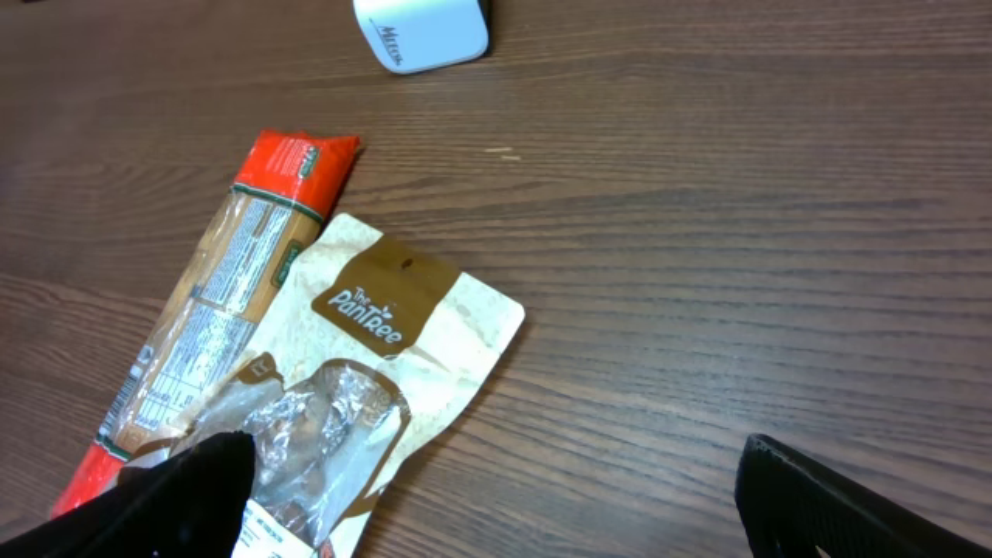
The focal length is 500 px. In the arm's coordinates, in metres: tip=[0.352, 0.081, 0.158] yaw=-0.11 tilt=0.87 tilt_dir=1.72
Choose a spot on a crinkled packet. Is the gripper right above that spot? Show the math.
Crinkled packet: at (380, 340)
Spot straight below the gripper: (594, 479)
Gap right in the image ~ -0.109 m
Gap up in the image ~ 0.072 m
Image right, in the arm's axes = (cos(yaw), sin(yaw)) = (cos(-0.11), sin(-0.11)) = (0.994, -0.110)
Image up, in the arm's axes = (-sin(yaw), cos(yaw)) = (0.110, 0.994)
Move = gap right * image right + gap up * image up = -0.109 * (0.994, -0.110) + 0.072 * (0.110, 0.994) = (-0.100, 0.084) m
Goal = tip + move = (0.352, 0.081) + (-0.100, 0.084) = (0.252, 0.165) m
Distance to move = sqrt((-0.100)**2 + 0.084**2) = 0.131 m
Lined up (within 0.02 m)? 0.131 >= 0.02, so no
